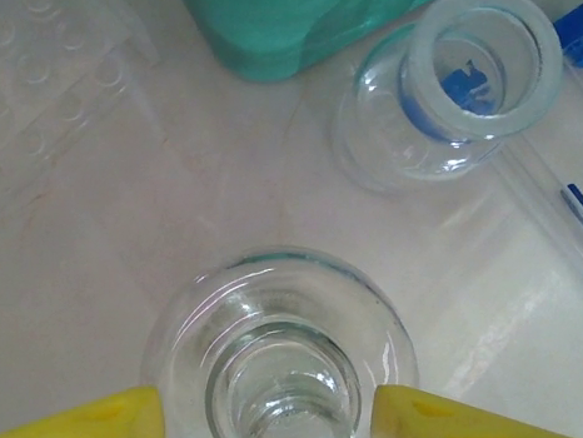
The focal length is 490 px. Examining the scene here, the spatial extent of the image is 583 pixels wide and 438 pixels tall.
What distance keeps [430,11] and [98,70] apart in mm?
126

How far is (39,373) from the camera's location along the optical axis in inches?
6.84

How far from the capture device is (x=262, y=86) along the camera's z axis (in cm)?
18.6

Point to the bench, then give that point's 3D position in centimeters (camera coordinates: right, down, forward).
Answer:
[84,267], at (-7.7, 1.8, 17.7)

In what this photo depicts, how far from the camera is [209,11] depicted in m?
0.138

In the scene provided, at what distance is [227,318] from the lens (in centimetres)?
11.4

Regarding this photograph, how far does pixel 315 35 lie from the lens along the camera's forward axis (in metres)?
0.154

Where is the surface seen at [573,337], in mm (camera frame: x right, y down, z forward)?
(106, 45, 191)

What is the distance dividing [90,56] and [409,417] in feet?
0.552

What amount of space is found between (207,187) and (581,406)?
0.535 ft

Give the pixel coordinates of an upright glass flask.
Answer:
[284,349]

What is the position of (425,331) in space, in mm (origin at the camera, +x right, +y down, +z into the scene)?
(50, 42, 186)

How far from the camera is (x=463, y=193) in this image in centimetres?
19.0

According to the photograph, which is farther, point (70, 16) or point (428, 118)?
point (70, 16)

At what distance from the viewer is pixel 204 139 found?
0.183 m

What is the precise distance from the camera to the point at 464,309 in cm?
18.8

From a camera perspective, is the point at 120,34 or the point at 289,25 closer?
the point at 289,25

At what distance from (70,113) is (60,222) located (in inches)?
1.61

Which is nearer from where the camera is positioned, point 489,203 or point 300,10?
point 300,10
